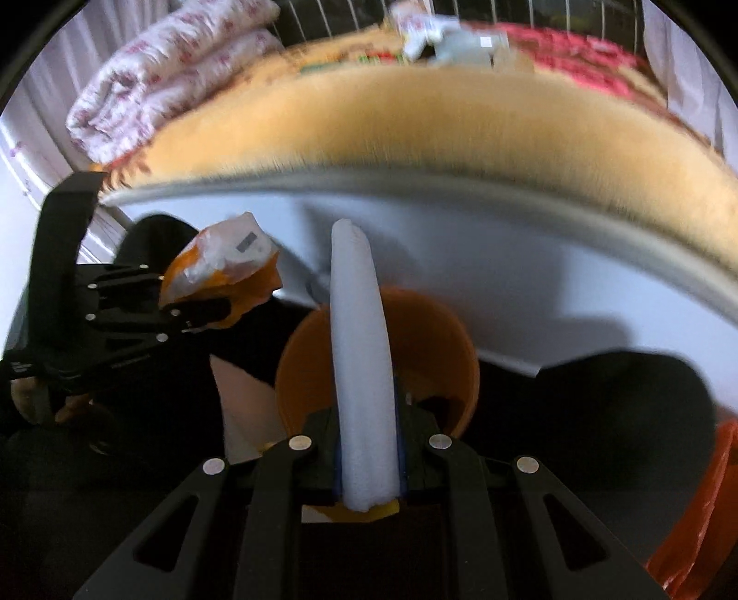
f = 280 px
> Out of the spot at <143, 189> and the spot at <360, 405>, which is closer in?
The spot at <360, 405>
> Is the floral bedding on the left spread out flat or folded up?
The floral bedding is folded up into a thick pile.
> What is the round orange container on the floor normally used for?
It looks like a bin, which is normally used for holding rubbish.
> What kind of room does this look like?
It looks like a bedroom, with a bed right in front of you.
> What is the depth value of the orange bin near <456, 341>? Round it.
Approximately 13 inches
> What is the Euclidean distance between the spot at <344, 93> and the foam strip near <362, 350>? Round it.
Approximately 7 inches
